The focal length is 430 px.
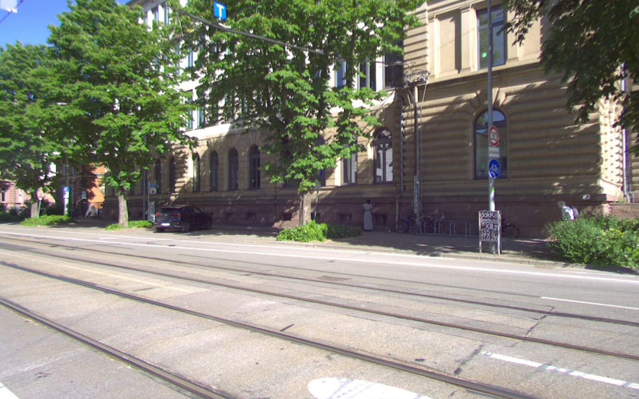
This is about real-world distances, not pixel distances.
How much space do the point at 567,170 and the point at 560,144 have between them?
1.02 meters

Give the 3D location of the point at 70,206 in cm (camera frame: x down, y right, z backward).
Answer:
(77, -2863, -4942)

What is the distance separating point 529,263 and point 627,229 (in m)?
2.62

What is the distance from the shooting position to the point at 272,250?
15.6 meters

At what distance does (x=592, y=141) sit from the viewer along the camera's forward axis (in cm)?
1584

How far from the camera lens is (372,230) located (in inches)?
862

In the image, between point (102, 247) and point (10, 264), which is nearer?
point (10, 264)

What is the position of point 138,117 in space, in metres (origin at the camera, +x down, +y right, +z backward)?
(-5.12, -11.65, -27.56)

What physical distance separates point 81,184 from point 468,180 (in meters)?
44.0

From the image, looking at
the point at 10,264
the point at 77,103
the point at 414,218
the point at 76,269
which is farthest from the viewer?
the point at 77,103

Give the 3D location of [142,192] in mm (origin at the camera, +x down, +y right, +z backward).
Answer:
(-660, -15911, -38491)

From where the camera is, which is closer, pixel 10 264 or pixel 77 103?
pixel 10 264

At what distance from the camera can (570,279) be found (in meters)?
8.66

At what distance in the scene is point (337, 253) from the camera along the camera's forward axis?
14392mm

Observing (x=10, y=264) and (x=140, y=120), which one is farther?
(x=140, y=120)

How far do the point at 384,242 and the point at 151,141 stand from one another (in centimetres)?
2111

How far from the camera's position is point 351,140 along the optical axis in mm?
18019

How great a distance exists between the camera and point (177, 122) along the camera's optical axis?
26.0 m

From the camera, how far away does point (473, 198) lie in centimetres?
1847

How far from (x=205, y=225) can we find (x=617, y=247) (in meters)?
22.1

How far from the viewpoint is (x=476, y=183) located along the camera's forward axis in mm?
18589

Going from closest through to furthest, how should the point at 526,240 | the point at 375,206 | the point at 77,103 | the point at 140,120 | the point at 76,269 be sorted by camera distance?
the point at 76,269 < the point at 526,240 < the point at 375,206 < the point at 77,103 < the point at 140,120

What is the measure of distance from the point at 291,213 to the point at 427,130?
388 inches
